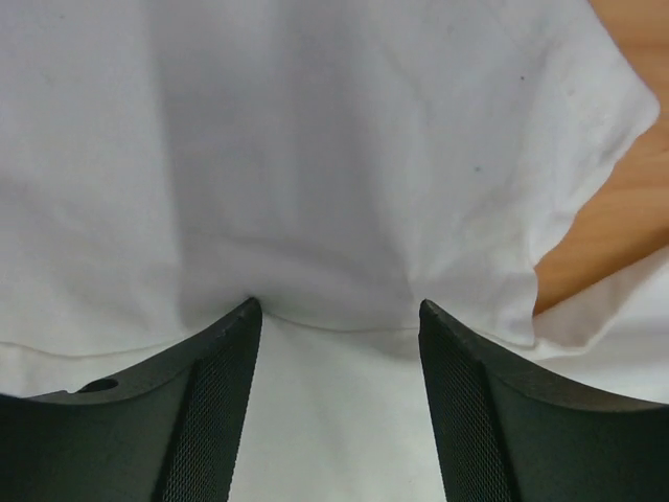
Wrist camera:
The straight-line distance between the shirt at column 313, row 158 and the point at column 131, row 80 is 5.5 centimetres.
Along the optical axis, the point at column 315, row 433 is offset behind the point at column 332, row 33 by 6.9 centimetres.
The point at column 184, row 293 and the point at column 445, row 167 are 10.0 centimetres apart.
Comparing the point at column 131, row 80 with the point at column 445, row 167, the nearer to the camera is the point at column 131, row 80.
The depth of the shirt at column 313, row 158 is 12.9 centimetres.
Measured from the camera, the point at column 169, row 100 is 11.5 centimetres away.
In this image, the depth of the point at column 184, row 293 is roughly 14.2 centimetres.
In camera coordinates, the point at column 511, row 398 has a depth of 6.7 centimetres.
